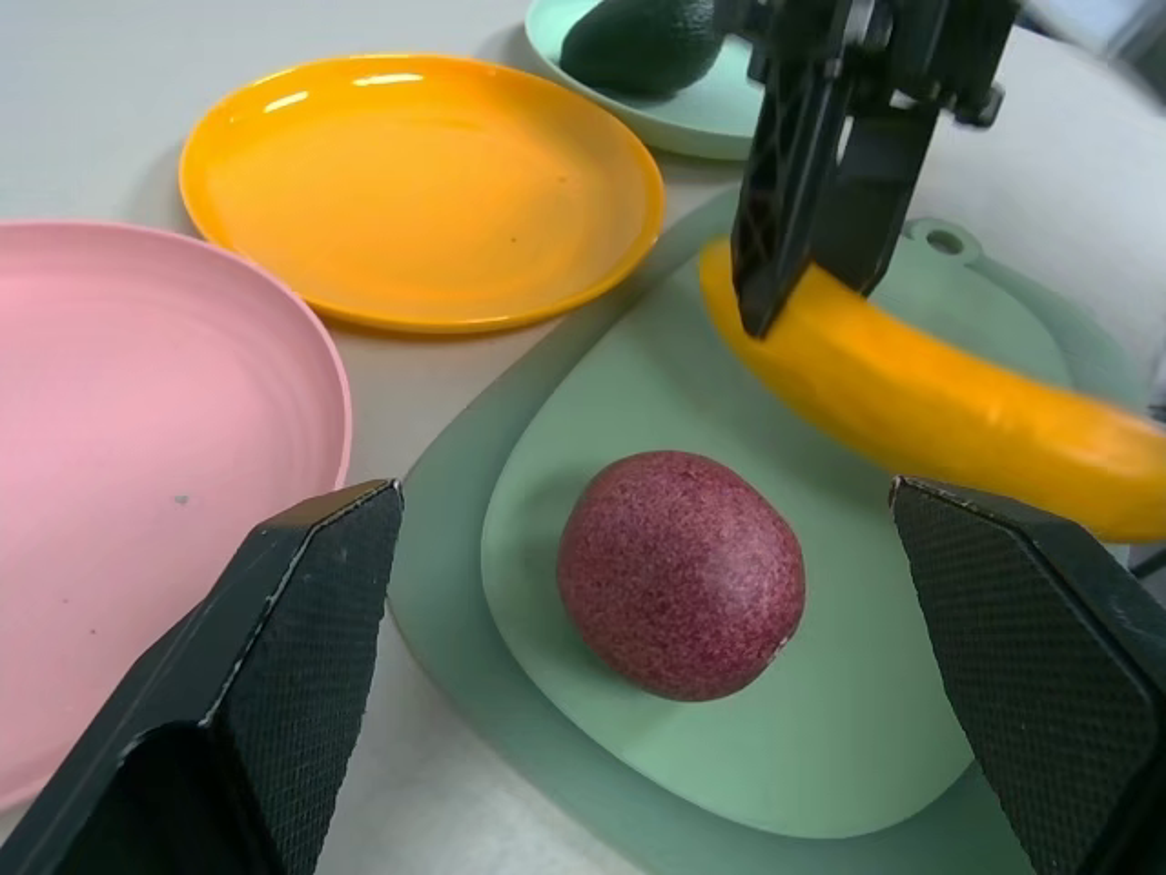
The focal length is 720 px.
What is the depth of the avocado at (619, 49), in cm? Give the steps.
True span ≈ 8.4 cm
Edges: (563, 49), (720, 49)
Apparent span = 720 − 563 = 157 px
Depth = focal length × true span / apparent span = 720 × 8.4 / 157 = 38.5 cm
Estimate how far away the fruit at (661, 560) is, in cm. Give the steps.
True span ≈ 5.6 cm
Edges: (584, 496), (775, 656)
Apparent span = √((775 − 584)² + (656 − 496)²) = 249 px
Depth = focal length × true span / apparent span = 720 × 5.6 / 249 = 16.2 cm
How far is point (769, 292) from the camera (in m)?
0.201
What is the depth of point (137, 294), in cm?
24.2
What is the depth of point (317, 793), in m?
0.073
